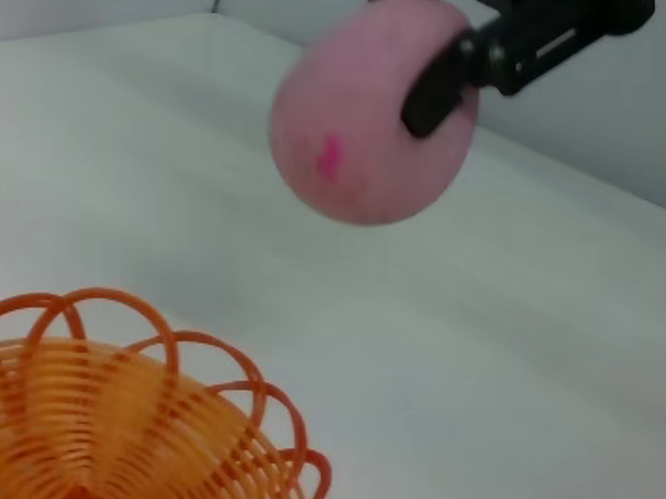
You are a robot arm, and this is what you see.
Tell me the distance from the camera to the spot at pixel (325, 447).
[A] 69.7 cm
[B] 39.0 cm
B
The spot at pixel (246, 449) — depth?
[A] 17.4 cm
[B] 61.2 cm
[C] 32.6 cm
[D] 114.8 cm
C
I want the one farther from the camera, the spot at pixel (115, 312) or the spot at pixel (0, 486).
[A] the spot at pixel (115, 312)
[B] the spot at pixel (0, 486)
A
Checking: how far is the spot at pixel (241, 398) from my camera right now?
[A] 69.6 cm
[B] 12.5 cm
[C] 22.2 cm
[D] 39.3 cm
D
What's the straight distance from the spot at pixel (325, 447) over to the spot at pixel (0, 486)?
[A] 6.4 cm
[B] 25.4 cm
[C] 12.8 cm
C
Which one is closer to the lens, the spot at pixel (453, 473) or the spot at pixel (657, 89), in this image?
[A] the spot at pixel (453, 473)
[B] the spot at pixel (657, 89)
A
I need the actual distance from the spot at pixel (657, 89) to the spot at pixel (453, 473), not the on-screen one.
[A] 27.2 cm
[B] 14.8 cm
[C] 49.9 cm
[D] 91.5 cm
C
